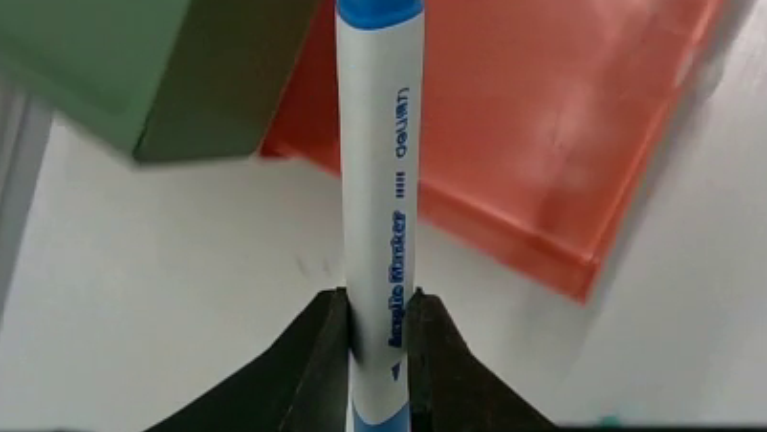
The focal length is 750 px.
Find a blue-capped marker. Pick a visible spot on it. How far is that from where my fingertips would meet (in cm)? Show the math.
Where the fingertips would meet: at (374, 312), depth ~ 14.9 cm
Blue-capped marker: at (377, 25), depth ~ 10.1 cm
Forward = object depth - fingertip depth = 10.1 - 14.9 = -4.8 cm
Right of the fingertips ~ 0.3 cm
Down from the fingertips ~ -4.4 cm
Distance = sqrt(forward**2 + right**2 + down**2) = sqrt((-4.8)**2 + 0.3**2 + (-4.4)**2) = 6.5 cm
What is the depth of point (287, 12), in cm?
25.7
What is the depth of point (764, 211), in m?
0.36
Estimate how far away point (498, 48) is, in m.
0.33
